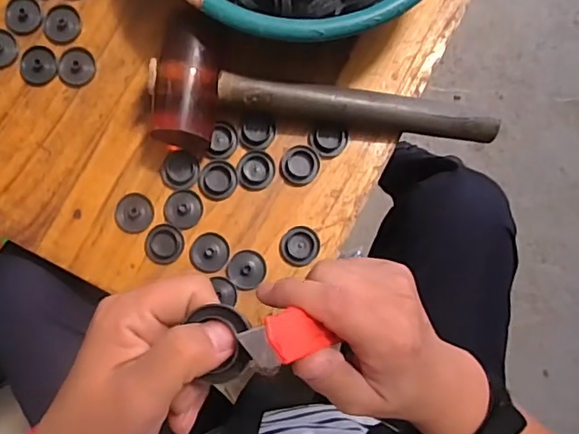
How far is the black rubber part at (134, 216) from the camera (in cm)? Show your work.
Opposite edges: (134, 193), (134, 234)
Real span ≈ 3.6 cm
Span in the image = 234 - 193 = 41 px
Focal length ≈ 530 px
Distance from the camera = focal length × real span / span in the image = 530 × 3.6 / 41 = 46.5 cm
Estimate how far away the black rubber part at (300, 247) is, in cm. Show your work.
Opposite edges: (279, 246), (320, 246)
Real span ≈ 3.5 cm
Span in the image = 320 - 279 = 41 px
Distance from the camera = focal length × real span / span in the image = 530 × 3.5 / 41 = 45.2 cm
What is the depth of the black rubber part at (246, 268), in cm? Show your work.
Opposite edges: (246, 250), (246, 291)
Real span ≈ 3.5 cm
Span in the image = 291 - 250 = 41 px
Distance from the camera = focal length × real span / span in the image = 530 × 3.5 / 41 = 45.2 cm
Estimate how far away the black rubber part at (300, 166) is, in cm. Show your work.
Opposite edges: (300, 146), (300, 186)
Real span ≈ 3.5 cm
Span in the image = 186 - 146 = 40 px
Distance from the camera = focal length × real span / span in the image = 530 × 3.5 / 40 = 46.4 cm
